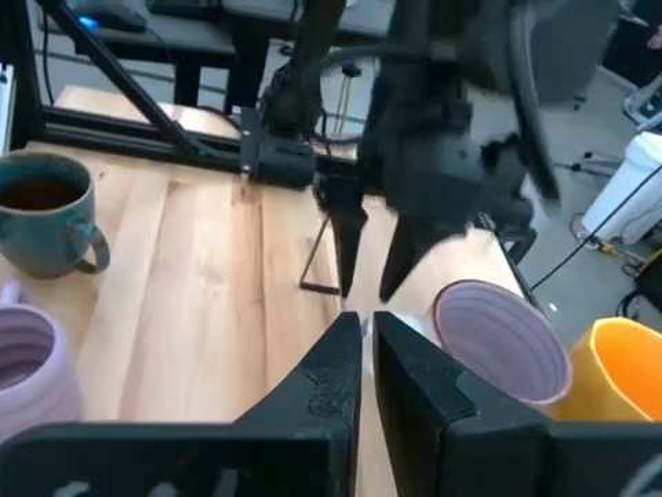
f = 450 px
Distance, the surface at (170, 329) to the surface at (535, 282) in centimetres?
Answer:
205.1 centimeters
What's the camera's distance to the surface at (535, 282) in centimetres?
Answer:
216.8 centimeters
Camera-wise, the surface at (647, 305) or the surface at (68, 251), which is closer?
Answer:
the surface at (68, 251)
Estimate depth: the surface at (170, 329). Report lengths in centimetres.
Answer:
48.0 centimeters
Straight-line distance, the surface at (647, 305) to the surface at (160, 262) in centimetres?
Answer:
249.9 centimeters
I want to know how far the surface at (68, 251) is from the surface at (570, 254). Report lengths in centimetres.
Answer:
254.4 centimeters
camera to the surface at (160, 262) distance pls
Report lengths in centimetres.
Answer:
54.1 centimeters
How far off is the surface at (204, 372) from whoever took this picture in centimetres?
Answer:
45.6 centimeters
